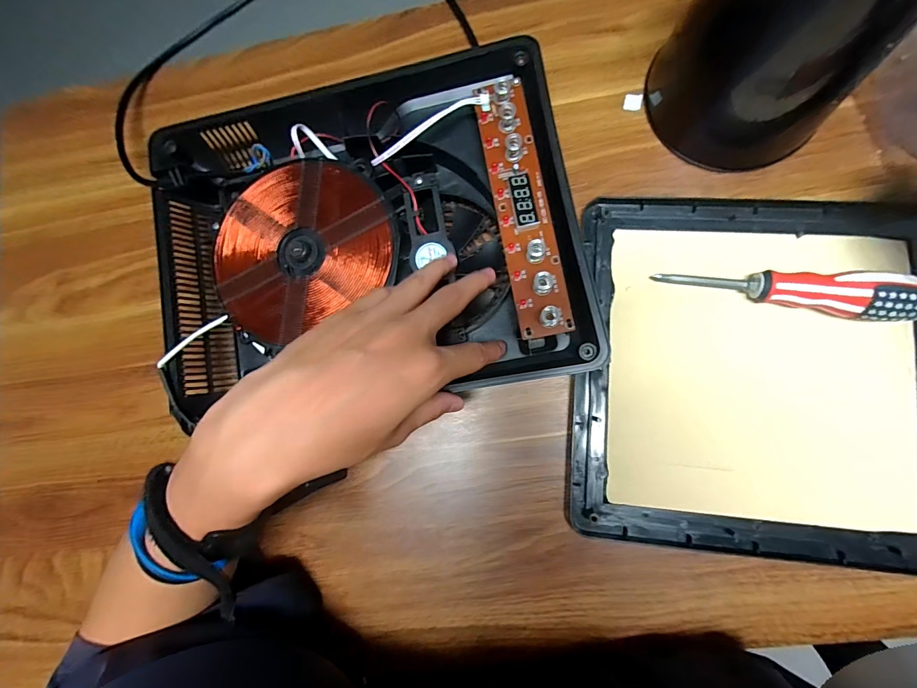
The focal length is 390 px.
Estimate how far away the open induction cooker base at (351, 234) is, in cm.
33.4
